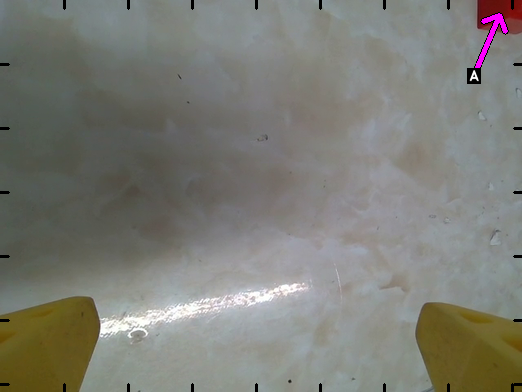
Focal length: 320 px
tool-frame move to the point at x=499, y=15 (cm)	right 15.8, up 8.8 and forward 17.3
